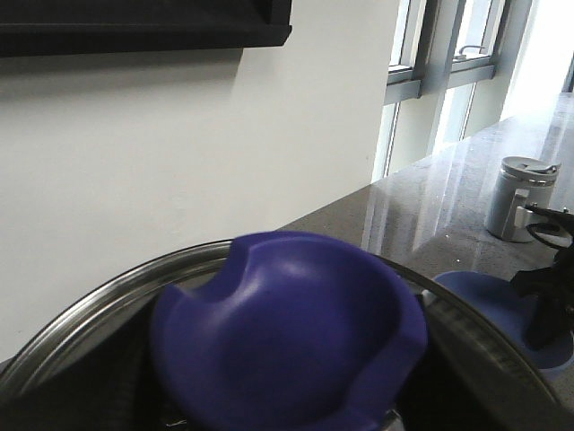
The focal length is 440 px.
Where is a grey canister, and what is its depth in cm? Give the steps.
Position in the image: (525, 181)
Edge pixels: (508, 240), (532, 159)
Apparent span = sqrt((532 - 508)^2 + (240 - 159)^2) = 84 px
Real span: about 14.3 cm
Depth = focal length * real span / apparent span = 440 * 14.3 / 84 = 74.9 cm
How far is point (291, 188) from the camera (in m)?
0.726
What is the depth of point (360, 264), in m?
0.101
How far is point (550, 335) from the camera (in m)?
0.480
